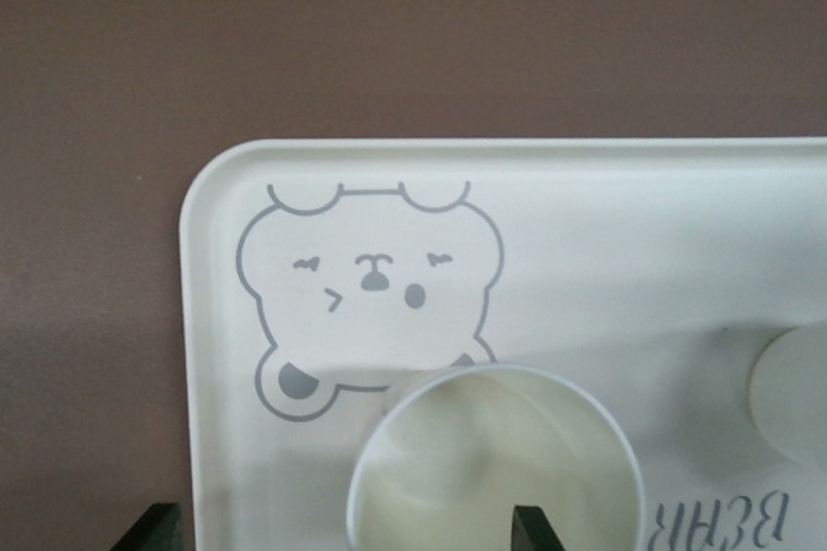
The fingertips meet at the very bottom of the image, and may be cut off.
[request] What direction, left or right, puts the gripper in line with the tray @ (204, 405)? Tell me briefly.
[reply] I'd say left.
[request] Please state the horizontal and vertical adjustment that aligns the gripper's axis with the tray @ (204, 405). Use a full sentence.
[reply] It's 5.5 centimeters to the left and 2.8 centimeters up in the gripper's frame.
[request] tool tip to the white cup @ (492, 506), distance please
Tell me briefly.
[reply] Estimated at 7.1 centimeters.
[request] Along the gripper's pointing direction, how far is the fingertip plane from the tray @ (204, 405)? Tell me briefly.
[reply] 4.5 centimeters from the fingertips.
